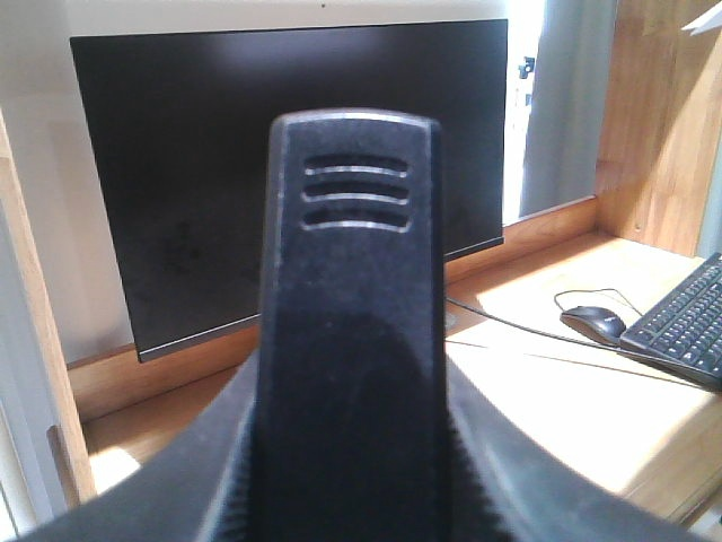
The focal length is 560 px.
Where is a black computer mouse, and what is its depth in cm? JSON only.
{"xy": [591, 323], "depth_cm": 81.0}
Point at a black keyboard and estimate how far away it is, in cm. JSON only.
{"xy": [686, 328], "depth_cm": 77.2}
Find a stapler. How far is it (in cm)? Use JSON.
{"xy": [353, 282], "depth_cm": 10.3}
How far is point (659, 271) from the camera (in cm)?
101.6
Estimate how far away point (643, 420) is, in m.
0.64
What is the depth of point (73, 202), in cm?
71.1
